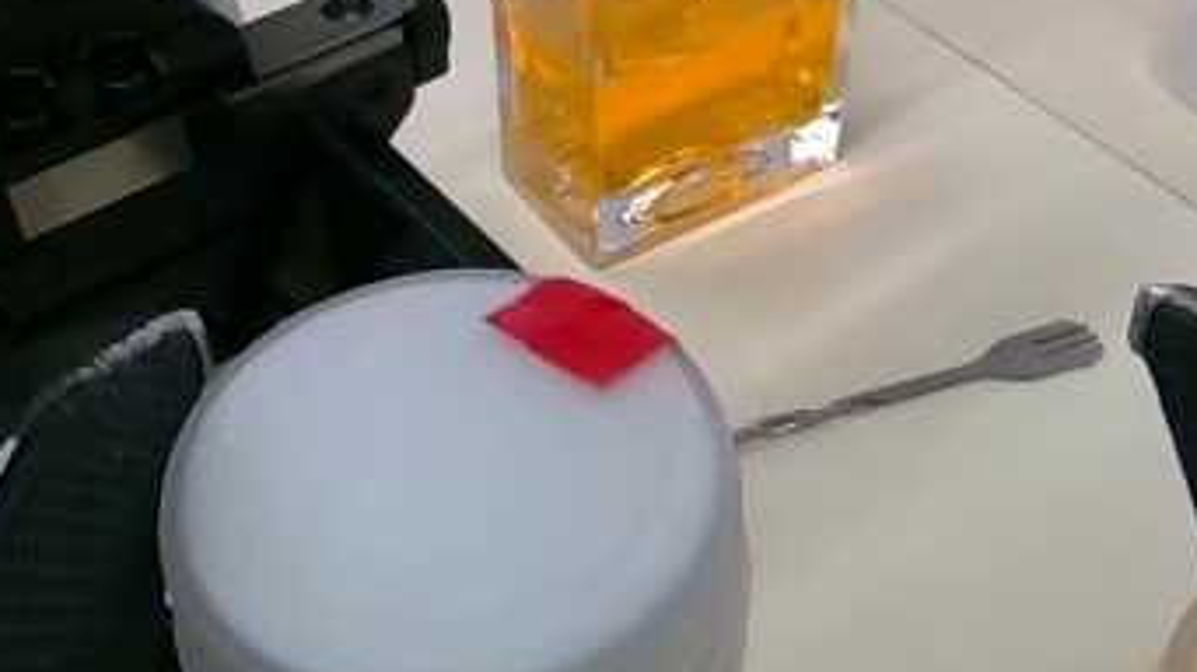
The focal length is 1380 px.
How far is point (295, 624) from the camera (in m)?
0.079
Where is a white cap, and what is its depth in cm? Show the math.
Location: (453, 561)
Opposite edges: (175, 619), (744, 546)
Size in the image = √((744 - 175)² + (619 - 546)²) = 574 px
True size ≈ 3.5 cm
Depth = focal length × true size / size in the image = 1380 × 3.5 / 574 = 8.4 cm
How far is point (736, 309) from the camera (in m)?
0.371
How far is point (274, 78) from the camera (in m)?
0.145
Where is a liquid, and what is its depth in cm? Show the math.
Location: (670, 78)
Opposite edges: (508, 134), (842, 30)
Size in the image = √((842 - 508)² + (134 - 30)²) = 350 px
True size ≈ 9.9 cm
Depth = focal length × true size / size in the image = 1380 × 9.9 / 350 = 39.0 cm
